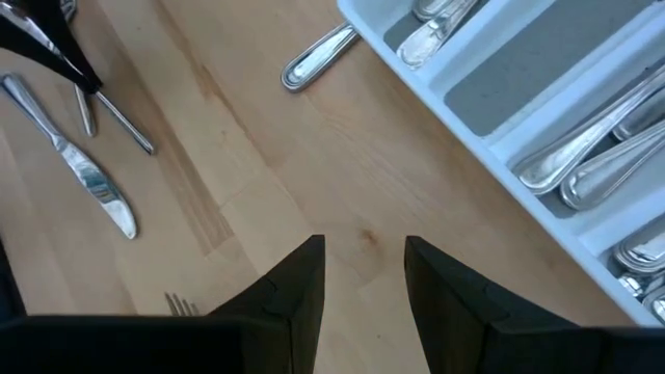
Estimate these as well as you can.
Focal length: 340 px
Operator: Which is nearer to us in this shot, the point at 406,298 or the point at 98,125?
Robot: The point at 406,298.
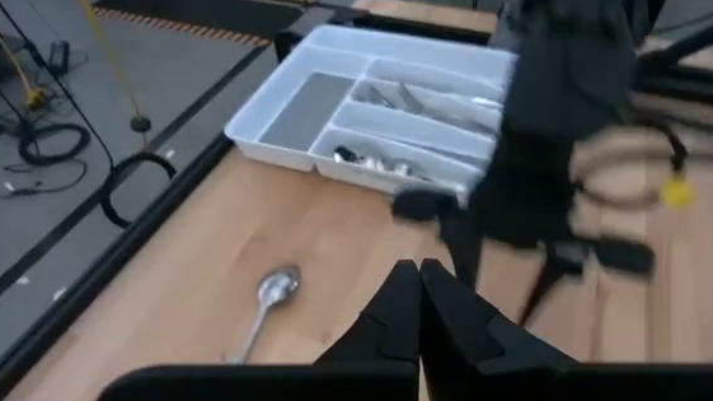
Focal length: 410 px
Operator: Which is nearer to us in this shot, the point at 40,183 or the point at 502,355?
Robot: The point at 502,355.
